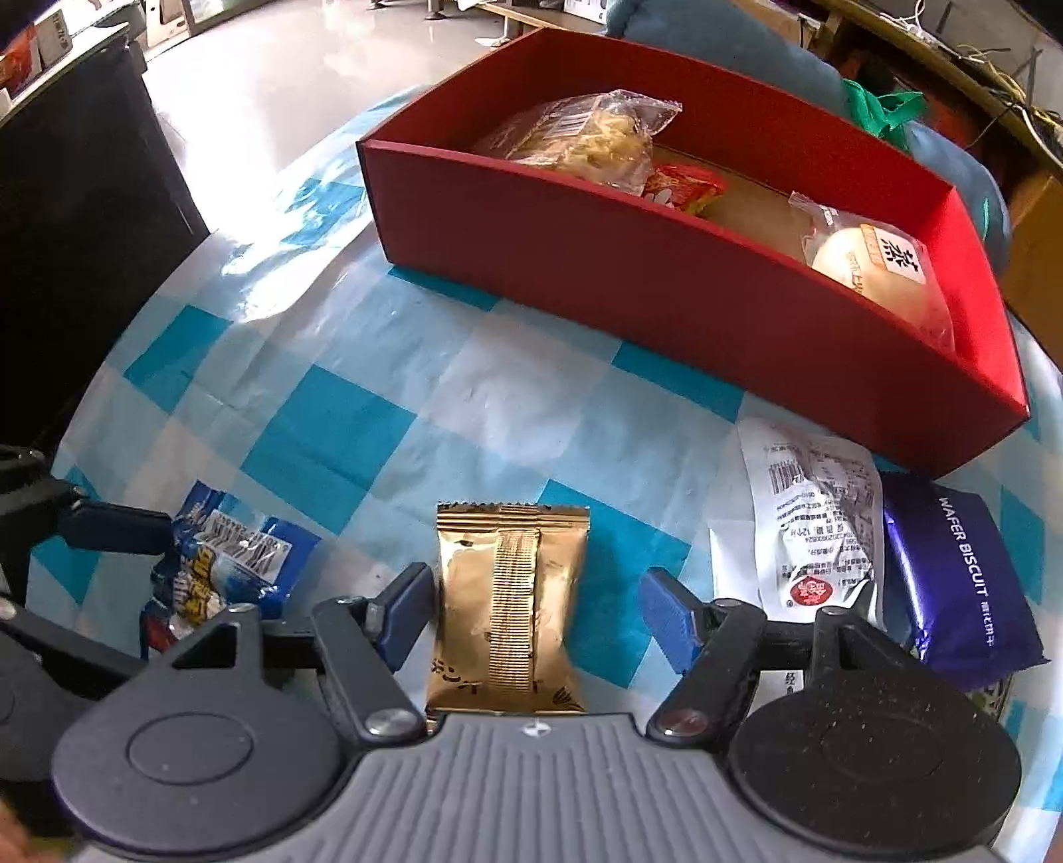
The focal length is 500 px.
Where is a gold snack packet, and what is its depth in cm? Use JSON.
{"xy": [509, 605], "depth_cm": 12.7}
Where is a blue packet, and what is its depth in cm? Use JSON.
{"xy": [220, 570], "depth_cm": 14.2}
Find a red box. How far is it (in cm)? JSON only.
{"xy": [664, 293], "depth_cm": 16.5}
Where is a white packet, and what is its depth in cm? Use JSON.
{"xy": [810, 518], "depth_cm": 14.9}
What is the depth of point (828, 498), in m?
0.149
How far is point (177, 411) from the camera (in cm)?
18.0
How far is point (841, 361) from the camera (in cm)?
15.1
